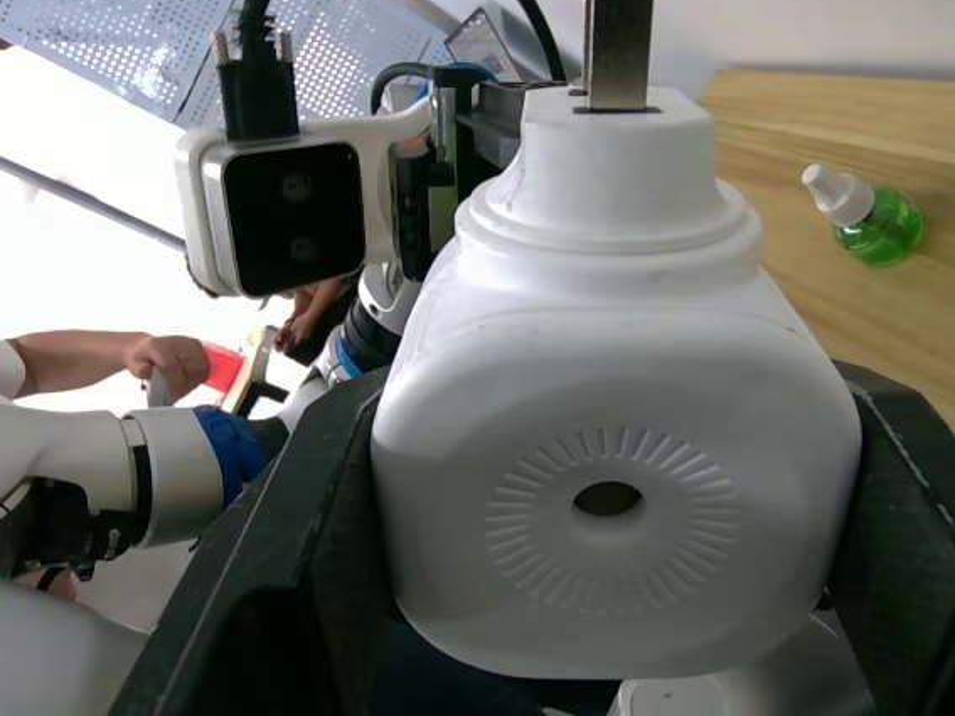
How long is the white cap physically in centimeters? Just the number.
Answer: 4.5
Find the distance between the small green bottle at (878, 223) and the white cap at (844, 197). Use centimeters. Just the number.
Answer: 3.1
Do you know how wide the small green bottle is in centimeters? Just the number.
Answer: 4.0
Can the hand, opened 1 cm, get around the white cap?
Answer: No
